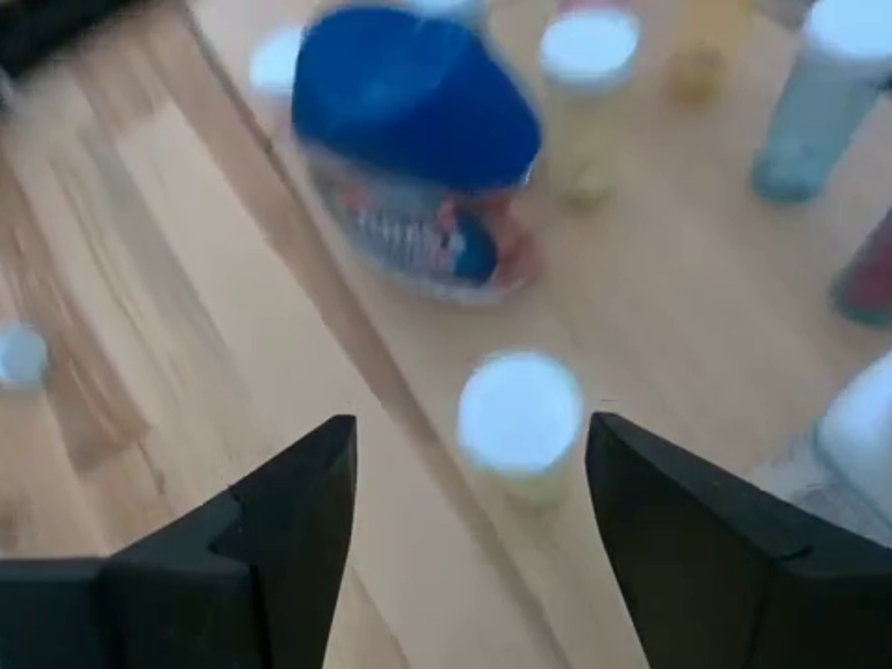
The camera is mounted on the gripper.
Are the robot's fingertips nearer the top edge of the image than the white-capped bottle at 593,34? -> No
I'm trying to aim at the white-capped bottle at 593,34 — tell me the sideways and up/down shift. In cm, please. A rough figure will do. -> Right 4 centimetres, up 8 centimetres
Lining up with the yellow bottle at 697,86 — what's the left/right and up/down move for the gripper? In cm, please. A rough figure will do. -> Right 9 centimetres, up 7 centimetres
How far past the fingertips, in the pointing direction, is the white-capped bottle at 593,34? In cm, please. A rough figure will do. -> ~9 centimetres
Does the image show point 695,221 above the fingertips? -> Yes
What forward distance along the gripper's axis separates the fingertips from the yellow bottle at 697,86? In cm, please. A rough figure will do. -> ~14 centimetres
